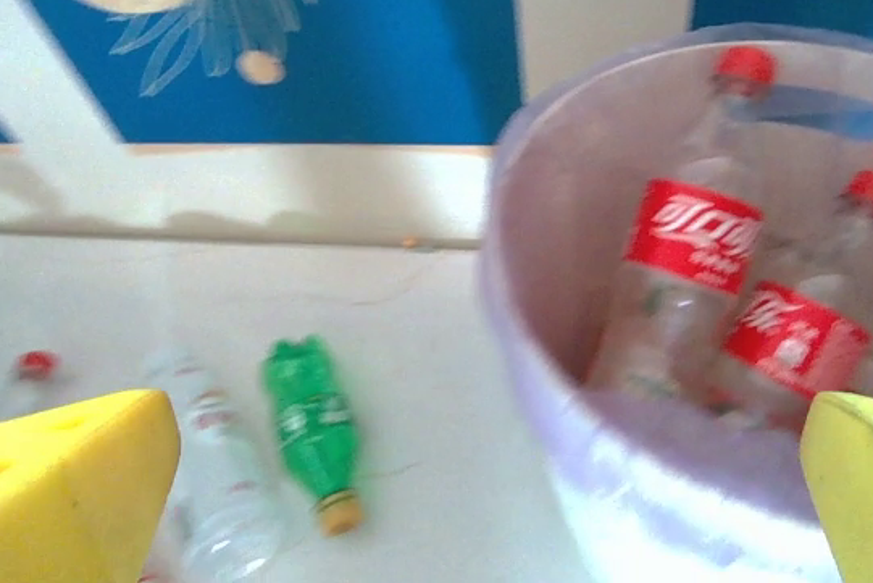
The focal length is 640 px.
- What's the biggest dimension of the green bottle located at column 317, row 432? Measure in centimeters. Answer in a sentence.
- The overall length of the green bottle located at column 317, row 432 works out to 15.6cm.
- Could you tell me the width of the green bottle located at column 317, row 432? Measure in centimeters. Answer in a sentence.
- For the green bottle located at column 317, row 432, the width is 5.8cm.
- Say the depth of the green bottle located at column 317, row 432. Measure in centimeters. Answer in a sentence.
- The range from the camera to the green bottle located at column 317, row 432 is 47.9cm.
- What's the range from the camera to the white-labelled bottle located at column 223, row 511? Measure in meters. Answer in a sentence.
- The camera sees the white-labelled bottle located at column 223, row 511 at a depth of 0.436m.
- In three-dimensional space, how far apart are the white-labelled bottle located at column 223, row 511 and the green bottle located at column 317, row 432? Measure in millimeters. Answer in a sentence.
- A straight line from the white-labelled bottle located at column 223, row 511 to the green bottle located at column 317, row 432 would be 80mm long.
